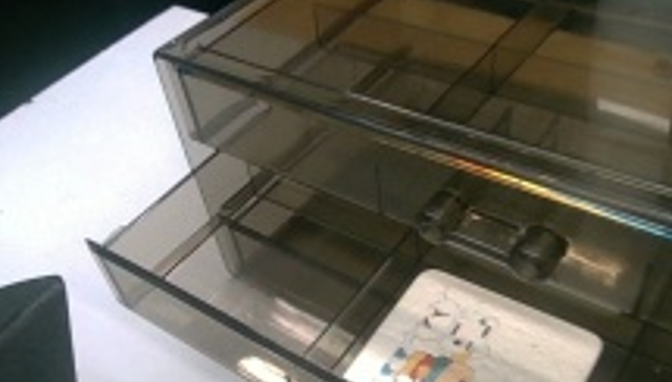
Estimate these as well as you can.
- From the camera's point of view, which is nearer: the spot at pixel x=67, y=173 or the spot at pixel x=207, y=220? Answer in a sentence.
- Between the spot at pixel x=207, y=220 and the spot at pixel x=67, y=173, the nearer to the camera turns out to be the spot at pixel x=207, y=220.
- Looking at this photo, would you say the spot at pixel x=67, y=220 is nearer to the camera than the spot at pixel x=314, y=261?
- No
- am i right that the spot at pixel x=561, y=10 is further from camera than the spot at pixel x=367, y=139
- Yes
